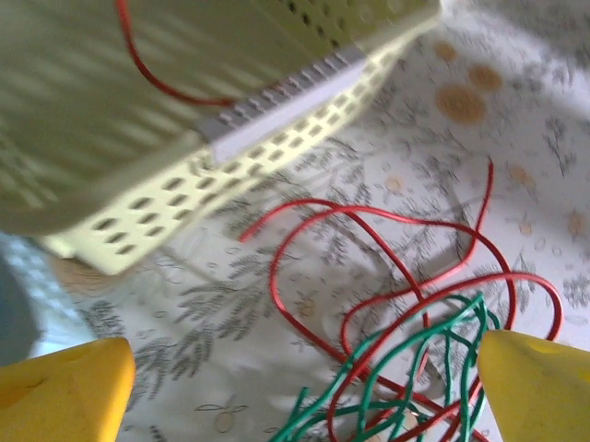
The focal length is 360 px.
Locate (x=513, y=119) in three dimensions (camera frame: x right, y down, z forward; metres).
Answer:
(0.161, -0.077, 0.266)

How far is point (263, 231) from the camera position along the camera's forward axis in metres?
0.20

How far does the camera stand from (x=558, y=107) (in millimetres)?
278

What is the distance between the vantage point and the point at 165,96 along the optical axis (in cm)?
22.5

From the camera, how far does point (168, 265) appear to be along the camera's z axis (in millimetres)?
185

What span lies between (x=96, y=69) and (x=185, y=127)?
7.2 centimetres

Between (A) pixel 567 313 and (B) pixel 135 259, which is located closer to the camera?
(B) pixel 135 259

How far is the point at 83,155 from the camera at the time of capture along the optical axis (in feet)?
0.66

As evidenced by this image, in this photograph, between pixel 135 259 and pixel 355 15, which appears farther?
pixel 355 15

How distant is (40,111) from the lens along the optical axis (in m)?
0.21

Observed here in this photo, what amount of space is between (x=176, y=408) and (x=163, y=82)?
18.9cm

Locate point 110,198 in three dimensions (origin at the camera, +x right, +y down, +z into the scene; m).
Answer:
(-0.057, -0.007, 0.108)

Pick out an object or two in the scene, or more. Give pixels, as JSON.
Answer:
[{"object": "red cable", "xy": [304, 221]}]

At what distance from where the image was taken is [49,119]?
0.21 m

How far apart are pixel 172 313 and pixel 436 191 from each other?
0.17 metres

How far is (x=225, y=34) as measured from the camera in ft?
0.83

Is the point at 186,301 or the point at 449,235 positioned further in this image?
the point at 449,235

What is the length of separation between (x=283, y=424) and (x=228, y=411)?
1.02 inches
